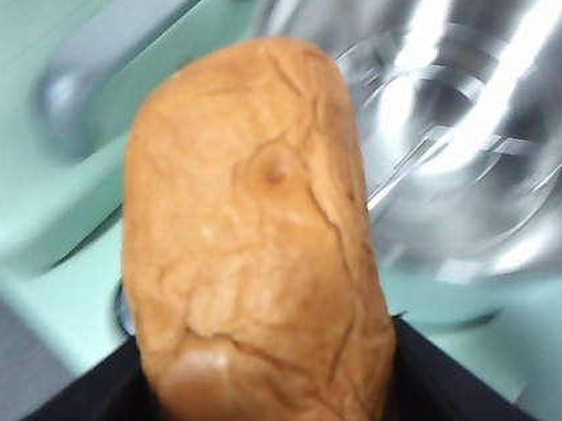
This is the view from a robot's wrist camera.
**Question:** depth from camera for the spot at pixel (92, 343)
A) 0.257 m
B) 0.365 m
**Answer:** A)

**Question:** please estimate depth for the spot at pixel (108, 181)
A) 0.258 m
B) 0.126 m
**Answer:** A)

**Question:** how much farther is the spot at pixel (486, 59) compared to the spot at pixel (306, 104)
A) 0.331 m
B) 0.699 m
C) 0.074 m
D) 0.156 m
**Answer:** D)

